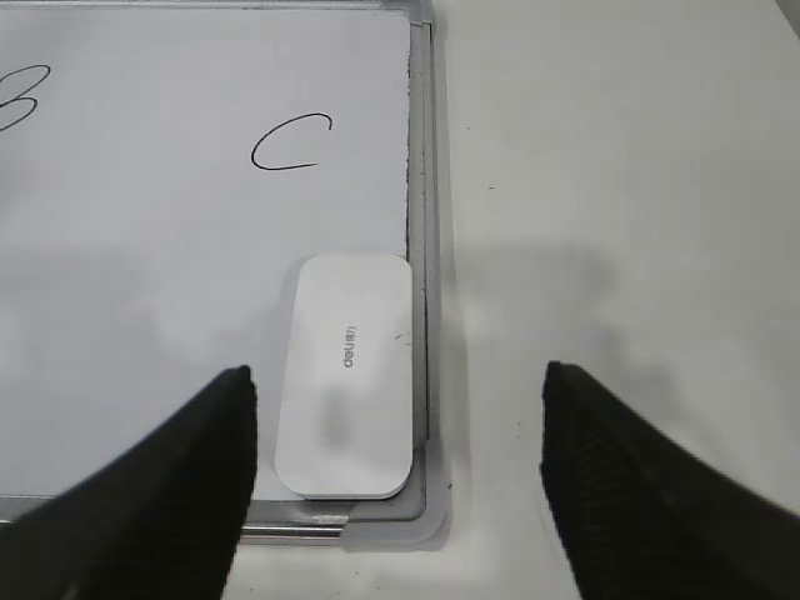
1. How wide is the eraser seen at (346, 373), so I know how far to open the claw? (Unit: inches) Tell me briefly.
Somewhere near 2.4 inches.
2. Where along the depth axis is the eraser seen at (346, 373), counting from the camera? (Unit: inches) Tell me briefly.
11.4 inches.
